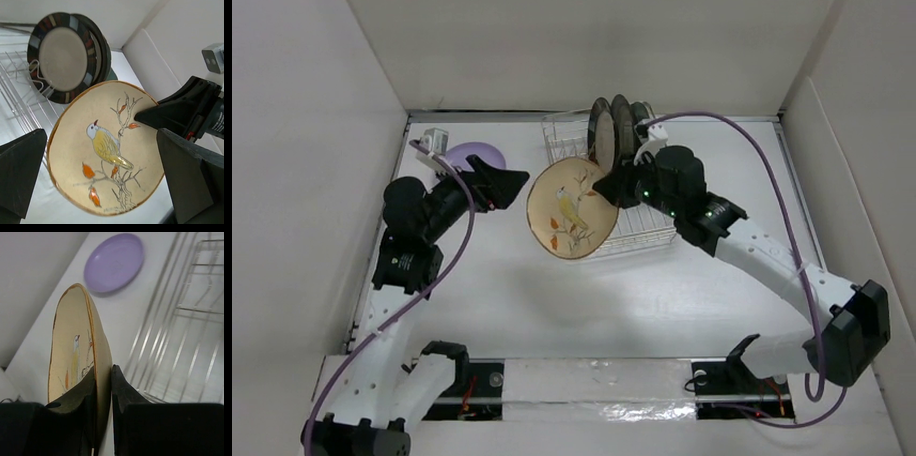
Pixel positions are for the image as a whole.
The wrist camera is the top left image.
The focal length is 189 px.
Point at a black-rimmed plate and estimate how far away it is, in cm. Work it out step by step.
Position in the image: (62, 55)
Edges: (59, 12), (63, 103)
Size in pixels = sqrt((63 - 59)**2 + (103 - 12)**2) = 91 px
Real size ~ 21.9 cm
Distance from the camera = focal length * real size / size in pixels = 189 * 21.9 / 91 = 45.5 cm
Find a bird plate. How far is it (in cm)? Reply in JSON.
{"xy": [106, 147], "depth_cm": 28.9}
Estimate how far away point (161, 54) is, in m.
0.887
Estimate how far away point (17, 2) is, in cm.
54.0
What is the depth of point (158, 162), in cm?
30.5
